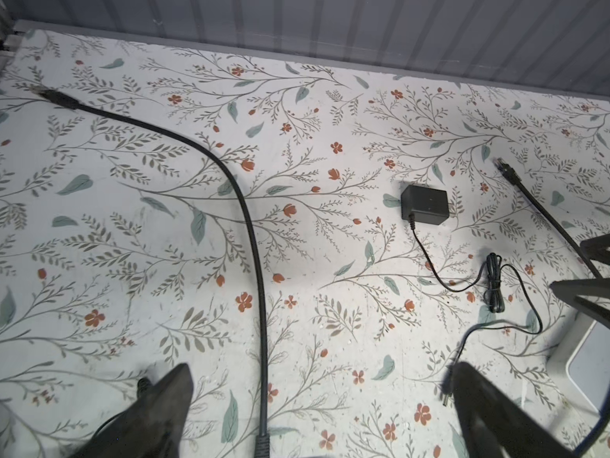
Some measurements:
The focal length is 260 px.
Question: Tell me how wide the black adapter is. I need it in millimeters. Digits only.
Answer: 56

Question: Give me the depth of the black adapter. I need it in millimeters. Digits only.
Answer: 310

